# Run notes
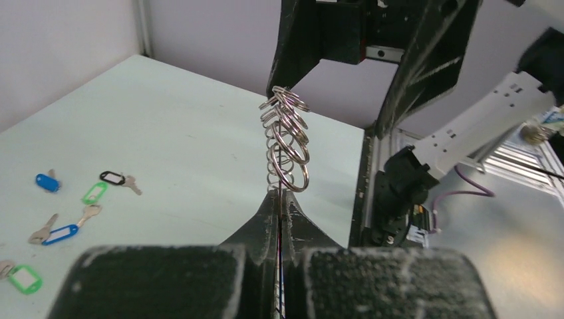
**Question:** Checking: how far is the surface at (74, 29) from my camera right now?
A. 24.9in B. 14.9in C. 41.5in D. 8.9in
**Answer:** A.

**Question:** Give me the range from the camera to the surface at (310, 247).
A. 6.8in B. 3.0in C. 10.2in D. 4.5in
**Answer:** B.

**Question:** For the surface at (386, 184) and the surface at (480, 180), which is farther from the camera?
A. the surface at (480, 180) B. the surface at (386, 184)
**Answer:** A.

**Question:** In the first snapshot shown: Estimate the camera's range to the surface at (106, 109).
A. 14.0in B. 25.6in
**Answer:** B.

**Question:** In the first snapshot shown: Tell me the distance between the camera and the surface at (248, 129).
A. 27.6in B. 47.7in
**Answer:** A.

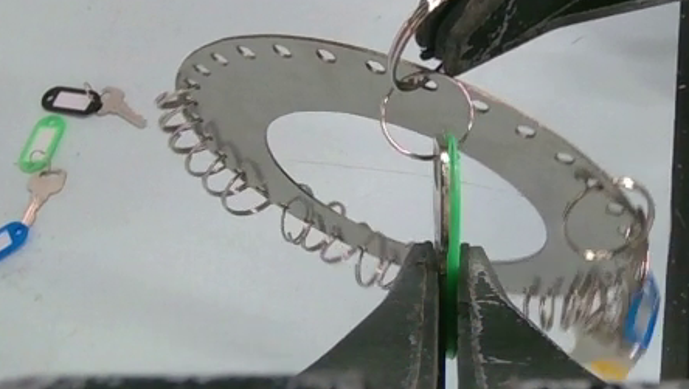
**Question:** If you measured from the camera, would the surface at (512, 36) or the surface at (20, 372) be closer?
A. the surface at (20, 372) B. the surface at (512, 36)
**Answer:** B.

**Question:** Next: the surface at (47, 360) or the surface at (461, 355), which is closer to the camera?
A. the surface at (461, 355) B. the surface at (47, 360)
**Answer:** A.

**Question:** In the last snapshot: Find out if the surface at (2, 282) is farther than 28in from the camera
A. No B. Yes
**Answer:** A.

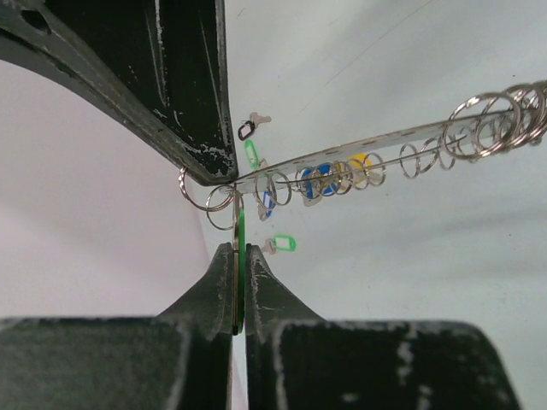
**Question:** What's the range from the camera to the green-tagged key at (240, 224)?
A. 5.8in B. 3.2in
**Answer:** A.

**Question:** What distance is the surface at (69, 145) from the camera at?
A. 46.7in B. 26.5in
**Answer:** B.

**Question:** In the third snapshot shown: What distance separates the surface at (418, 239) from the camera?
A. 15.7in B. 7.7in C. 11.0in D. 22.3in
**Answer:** A.

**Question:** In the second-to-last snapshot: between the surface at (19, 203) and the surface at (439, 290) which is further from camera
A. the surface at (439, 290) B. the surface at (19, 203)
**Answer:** B.

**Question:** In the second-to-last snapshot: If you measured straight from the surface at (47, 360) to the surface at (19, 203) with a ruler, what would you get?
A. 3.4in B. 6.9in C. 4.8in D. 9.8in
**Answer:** C.

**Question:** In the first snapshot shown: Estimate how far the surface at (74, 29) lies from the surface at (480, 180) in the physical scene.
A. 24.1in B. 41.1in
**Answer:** B.

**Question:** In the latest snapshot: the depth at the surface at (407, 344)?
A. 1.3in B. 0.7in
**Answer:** A.

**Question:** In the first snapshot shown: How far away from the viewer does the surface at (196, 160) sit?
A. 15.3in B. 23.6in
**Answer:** B.

